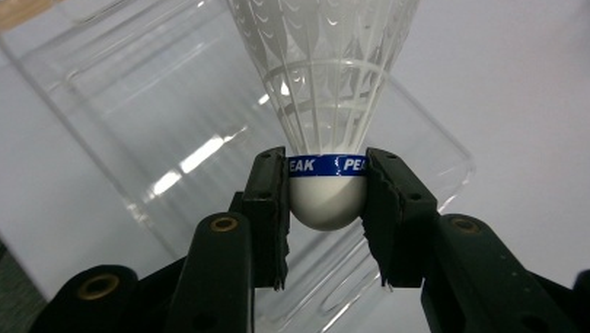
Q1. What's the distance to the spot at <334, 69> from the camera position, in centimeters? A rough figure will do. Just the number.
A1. 8

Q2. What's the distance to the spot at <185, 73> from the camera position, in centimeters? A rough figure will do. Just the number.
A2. 26

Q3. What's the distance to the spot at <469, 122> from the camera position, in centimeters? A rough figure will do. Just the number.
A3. 27

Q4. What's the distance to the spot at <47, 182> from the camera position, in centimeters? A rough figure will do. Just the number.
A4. 23

